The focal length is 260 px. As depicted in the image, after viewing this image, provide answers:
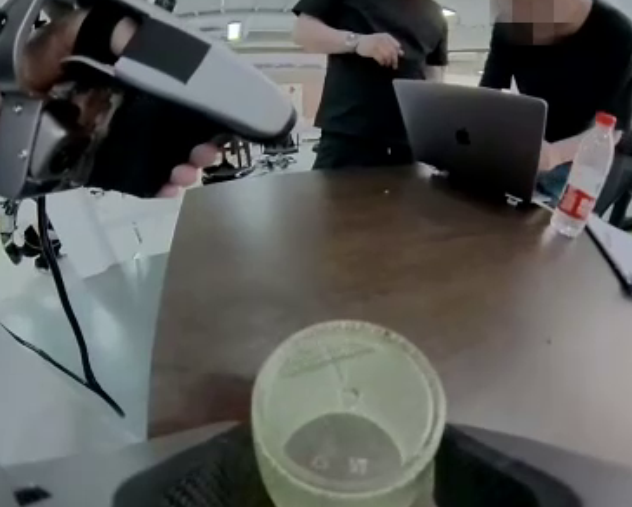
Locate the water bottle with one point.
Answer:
(582, 176)

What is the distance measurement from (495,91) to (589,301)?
1.110ft

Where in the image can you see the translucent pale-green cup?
(346,427)

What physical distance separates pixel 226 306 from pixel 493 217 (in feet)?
1.456

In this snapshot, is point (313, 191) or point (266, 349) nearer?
point (266, 349)

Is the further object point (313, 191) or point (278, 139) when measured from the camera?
point (313, 191)

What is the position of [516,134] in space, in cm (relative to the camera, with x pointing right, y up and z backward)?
(32.2, 21.0, -35.0)

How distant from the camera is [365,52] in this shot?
2.208 ft

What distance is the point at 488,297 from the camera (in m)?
0.231

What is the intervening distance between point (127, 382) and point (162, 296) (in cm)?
109.8

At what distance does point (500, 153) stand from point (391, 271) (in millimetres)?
353

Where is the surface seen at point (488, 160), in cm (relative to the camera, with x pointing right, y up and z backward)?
(32.8, 19.1, -44.0)

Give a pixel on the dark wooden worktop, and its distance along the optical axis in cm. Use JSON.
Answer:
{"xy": [485, 278], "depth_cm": 25.9}

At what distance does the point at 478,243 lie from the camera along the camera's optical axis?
32.4cm

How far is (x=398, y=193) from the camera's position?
487mm

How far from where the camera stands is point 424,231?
1.161 ft

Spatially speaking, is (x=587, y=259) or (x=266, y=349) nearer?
(x=266, y=349)

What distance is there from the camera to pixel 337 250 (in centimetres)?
31.2

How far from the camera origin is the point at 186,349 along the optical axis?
19.0 centimetres

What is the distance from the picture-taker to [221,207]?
44.2cm
